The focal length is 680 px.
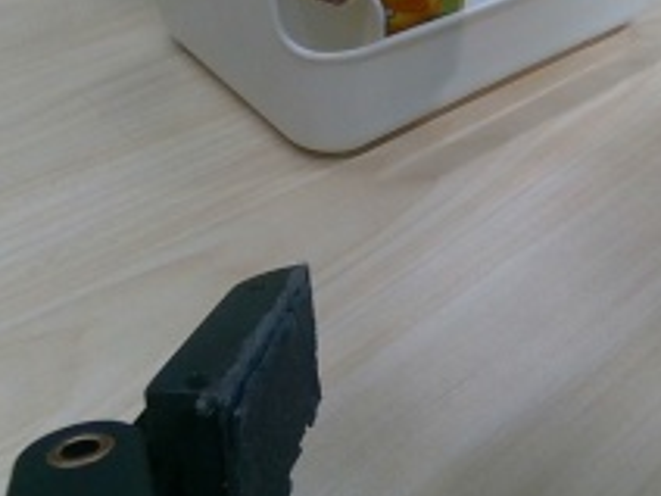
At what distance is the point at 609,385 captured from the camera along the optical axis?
197 millimetres

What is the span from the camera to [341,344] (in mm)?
212

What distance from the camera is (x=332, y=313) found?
22.1cm

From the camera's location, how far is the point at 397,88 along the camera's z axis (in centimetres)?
25.2

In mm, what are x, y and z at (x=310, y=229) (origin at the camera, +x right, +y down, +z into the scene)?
(-6, -7, 246)

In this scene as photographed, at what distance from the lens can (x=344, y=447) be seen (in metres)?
0.189

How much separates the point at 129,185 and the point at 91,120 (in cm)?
4.4

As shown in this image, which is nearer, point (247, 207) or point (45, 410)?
point (45, 410)

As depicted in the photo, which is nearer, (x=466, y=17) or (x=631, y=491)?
(x=631, y=491)

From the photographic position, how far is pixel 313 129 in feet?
0.837

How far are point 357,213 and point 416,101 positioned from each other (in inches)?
2.09

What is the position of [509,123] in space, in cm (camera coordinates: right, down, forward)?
(7.7, -5.4, 28.5)

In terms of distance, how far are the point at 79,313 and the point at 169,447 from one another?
0.542 ft

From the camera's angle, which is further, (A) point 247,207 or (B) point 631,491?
(A) point 247,207

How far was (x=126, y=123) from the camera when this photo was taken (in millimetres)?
288

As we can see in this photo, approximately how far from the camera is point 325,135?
25.6 cm

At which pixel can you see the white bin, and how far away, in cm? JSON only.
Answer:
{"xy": [338, 85], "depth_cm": 23.7}

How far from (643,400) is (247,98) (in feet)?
0.614
